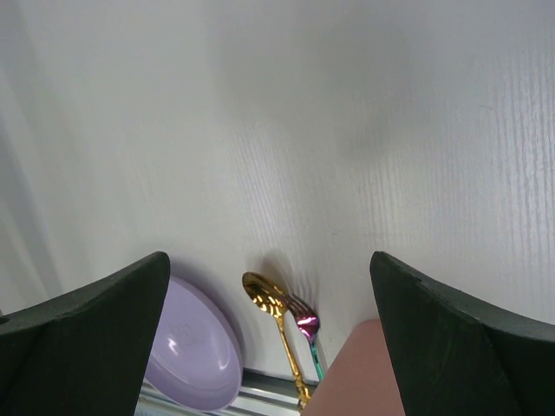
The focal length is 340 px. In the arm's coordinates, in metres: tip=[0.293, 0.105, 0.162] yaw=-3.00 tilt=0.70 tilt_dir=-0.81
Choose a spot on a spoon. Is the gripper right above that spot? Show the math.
Spoon: pixel (261, 289)
Where the gripper would land: (351, 184)
Offset right in the picture ≈ -0.075 m
Offset up in the picture ≈ -0.110 m
Picture right, in the arm's axes = (cos(yaw), sin(yaw)) = (cos(-3.00), sin(-3.00)) = (-0.990, -0.141)
Picture up, in the arm's axes = (-sin(yaw), cos(yaw)) = (0.141, -0.990)
Move = offset right * picture right + offset up * picture up = -0.075 * (-0.990, -0.141) + (-0.110) * (0.141, -0.990) = (0.059, 0.119) m
Target = tip + move = (0.293, 0.105) + (0.059, 0.119) = (0.352, 0.224) m
Length of the move = sqrt(0.059^2 + 0.119^2) = 0.133 m
Lined up (within 0.02 m)? 0.133 >= 0.02, so no
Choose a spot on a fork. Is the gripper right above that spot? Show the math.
Fork: pixel (307, 320)
Where the gripper would land: (351, 184)
Offset right in the picture ≈ -0.032 m
Offset up in the picture ≈ -0.142 m
Picture right, in the arm's axes = (cos(yaw), sin(yaw)) = (cos(-3.00), sin(-3.00)) = (-0.990, -0.141)
Picture up, in the arm's axes = (-sin(yaw), cos(yaw)) = (0.141, -0.990)
Move = offset right * picture right + offset up * picture up = -0.032 * (-0.990, -0.141) + (-0.142) * (0.141, -0.990) = (0.012, 0.145) m
Target = tip + move = (0.293, 0.105) + (0.012, 0.145) = (0.305, 0.250) m
Length of the move = sqrt(0.012^2 + 0.145^2) = 0.145 m
Lined up (within 0.02 m)? 0.145 >= 0.02, so no
